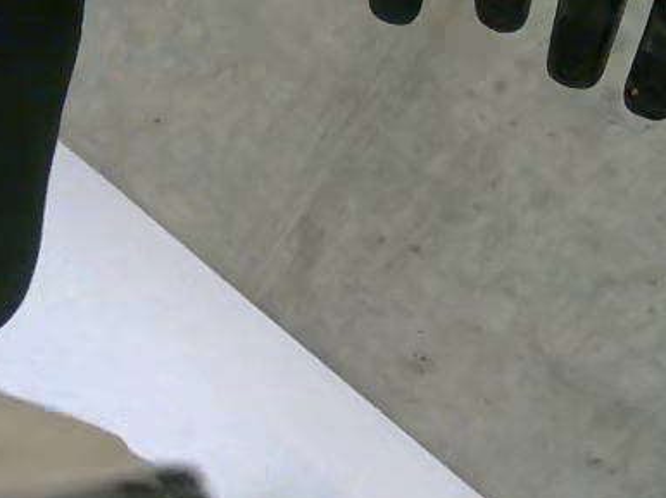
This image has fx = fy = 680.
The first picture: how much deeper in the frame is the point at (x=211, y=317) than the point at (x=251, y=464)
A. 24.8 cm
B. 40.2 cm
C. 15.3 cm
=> C
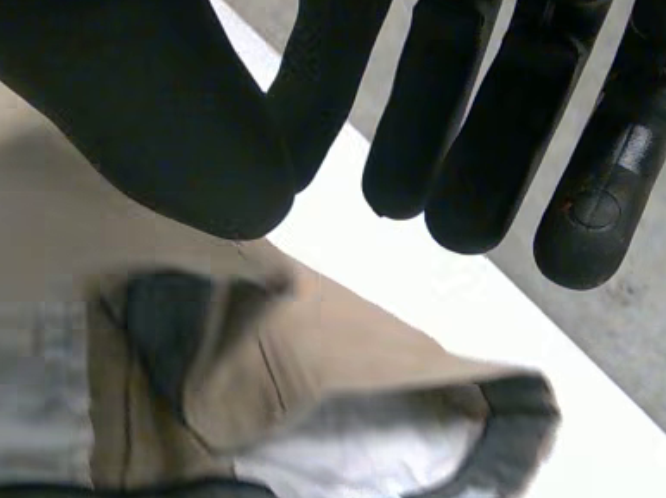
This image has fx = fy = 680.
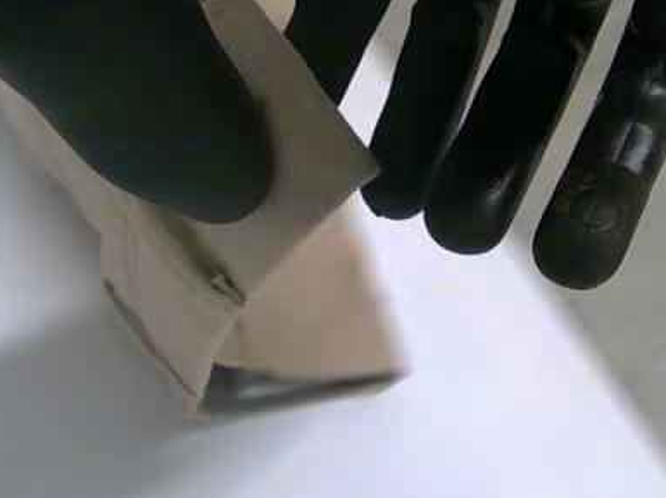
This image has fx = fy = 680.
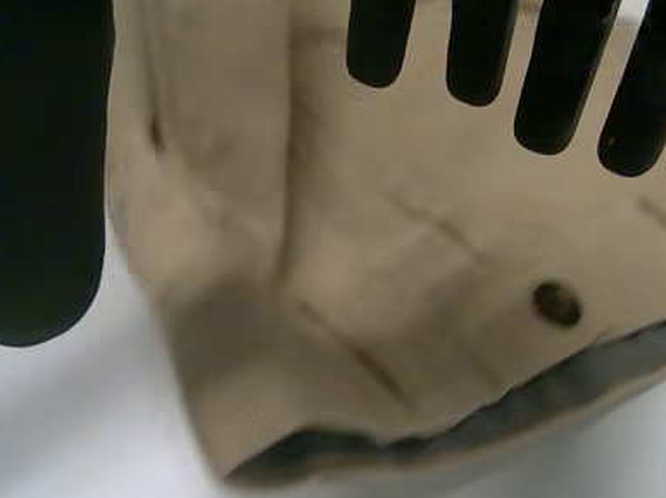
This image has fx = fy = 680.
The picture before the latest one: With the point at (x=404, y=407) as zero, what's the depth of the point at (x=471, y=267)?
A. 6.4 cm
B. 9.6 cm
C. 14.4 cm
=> C
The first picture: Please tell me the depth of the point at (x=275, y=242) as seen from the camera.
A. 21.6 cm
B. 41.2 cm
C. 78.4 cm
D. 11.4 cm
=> C
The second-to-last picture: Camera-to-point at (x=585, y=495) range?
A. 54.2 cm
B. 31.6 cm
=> A
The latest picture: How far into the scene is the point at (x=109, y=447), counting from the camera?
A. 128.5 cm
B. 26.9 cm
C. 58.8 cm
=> B
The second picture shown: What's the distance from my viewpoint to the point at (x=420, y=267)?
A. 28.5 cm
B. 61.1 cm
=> B
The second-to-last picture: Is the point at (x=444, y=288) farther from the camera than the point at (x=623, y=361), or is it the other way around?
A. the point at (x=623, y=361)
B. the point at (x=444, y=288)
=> A
